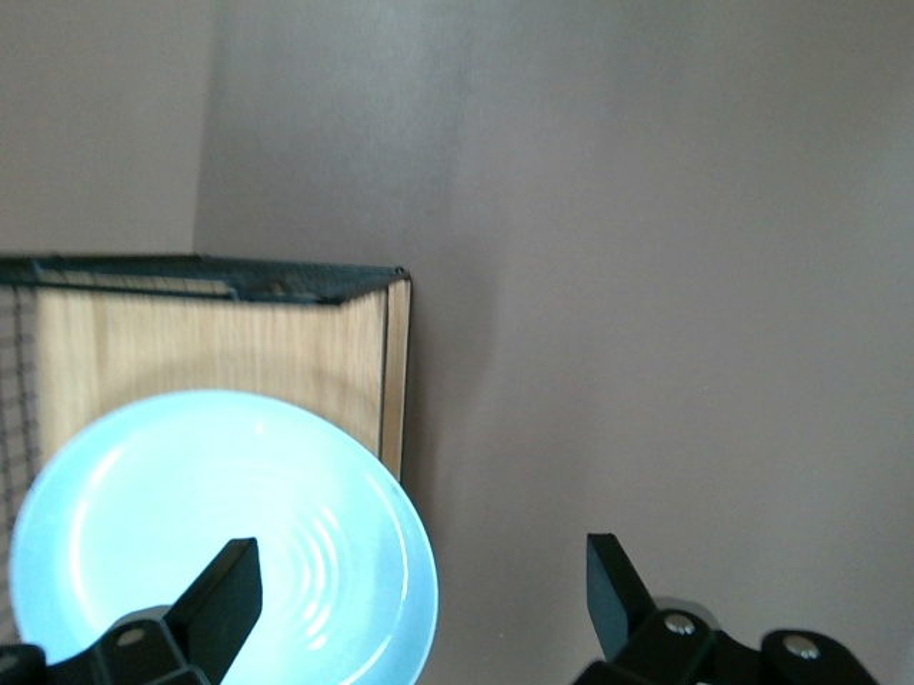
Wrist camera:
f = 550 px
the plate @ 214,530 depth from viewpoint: 10 inches
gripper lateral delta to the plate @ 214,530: Left by 4 inches
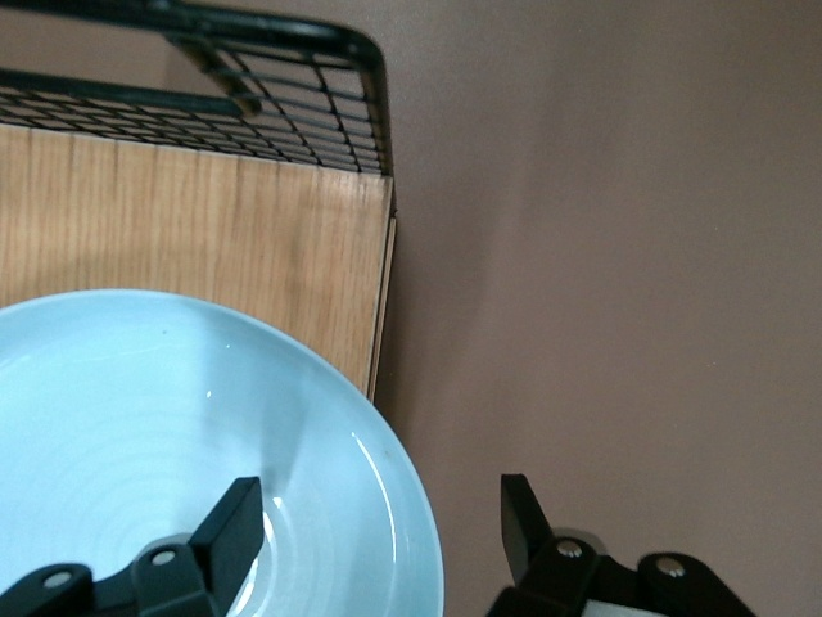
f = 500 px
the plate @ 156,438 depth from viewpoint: 6 inches
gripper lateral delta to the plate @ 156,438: Left by 3 inches
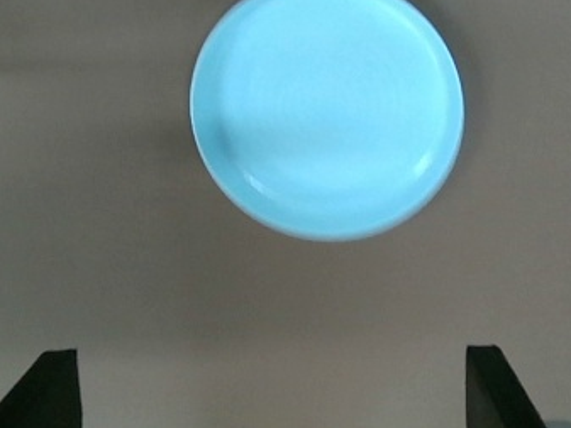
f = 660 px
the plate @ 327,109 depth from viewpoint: 18 inches
